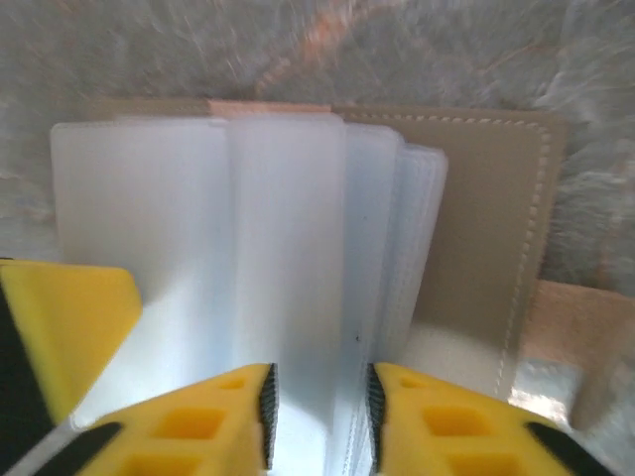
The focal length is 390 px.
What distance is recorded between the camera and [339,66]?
11.1 cm

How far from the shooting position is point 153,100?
0.141 m

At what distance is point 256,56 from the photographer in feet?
0.397

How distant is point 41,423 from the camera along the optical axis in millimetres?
80

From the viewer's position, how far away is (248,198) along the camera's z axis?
0.122 m

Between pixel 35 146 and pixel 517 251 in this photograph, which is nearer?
pixel 517 251

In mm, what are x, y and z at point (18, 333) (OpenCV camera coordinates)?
(-61, 20, 77)

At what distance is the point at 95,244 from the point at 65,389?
8.9 centimetres

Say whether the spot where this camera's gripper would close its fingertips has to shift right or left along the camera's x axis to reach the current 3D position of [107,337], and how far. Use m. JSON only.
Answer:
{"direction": "left", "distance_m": 0.054}

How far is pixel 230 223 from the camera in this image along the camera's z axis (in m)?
0.129

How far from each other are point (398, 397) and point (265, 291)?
61mm

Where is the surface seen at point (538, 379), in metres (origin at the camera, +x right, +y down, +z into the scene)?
(0.059, 0.039, 0.104)

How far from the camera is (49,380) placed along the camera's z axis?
0.078m

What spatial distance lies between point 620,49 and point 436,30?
0.041m

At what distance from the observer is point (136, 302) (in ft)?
0.379

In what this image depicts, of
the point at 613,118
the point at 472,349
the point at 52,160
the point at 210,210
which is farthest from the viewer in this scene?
the point at 52,160

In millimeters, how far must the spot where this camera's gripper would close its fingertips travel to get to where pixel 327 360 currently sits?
26

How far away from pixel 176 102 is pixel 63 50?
6.2 cm

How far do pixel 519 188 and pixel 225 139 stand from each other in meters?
0.089

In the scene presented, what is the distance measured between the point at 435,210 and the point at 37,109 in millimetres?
175

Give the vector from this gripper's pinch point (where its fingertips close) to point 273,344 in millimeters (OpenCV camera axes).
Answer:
(-16, 0, 30)

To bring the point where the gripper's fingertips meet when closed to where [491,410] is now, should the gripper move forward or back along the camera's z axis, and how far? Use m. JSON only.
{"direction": "back", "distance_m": 0.026}

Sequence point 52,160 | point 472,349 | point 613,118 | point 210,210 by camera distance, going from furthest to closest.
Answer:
point 52,160
point 210,210
point 472,349
point 613,118

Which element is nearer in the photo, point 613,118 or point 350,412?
point 613,118

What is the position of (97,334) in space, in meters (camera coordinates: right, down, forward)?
(-0.054, 0.024, 0.093)

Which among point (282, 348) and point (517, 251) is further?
point (282, 348)

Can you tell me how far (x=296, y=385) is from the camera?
122 mm
